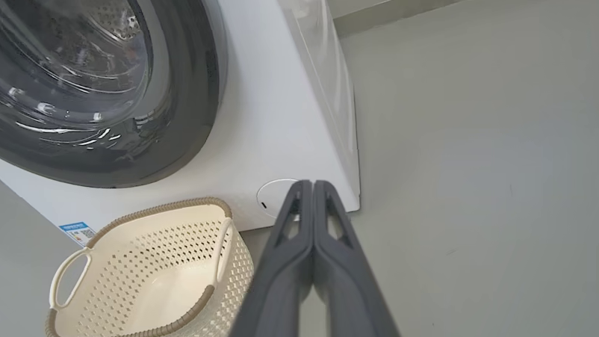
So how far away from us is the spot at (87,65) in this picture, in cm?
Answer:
I'd estimate 49.3 centimetres.
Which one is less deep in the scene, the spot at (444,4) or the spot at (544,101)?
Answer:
The spot at (544,101) is nearer the lens.
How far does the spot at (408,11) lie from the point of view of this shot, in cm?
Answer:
It's 108.3 centimetres away.
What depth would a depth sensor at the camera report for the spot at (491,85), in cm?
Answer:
Roughly 73.3 centimetres.
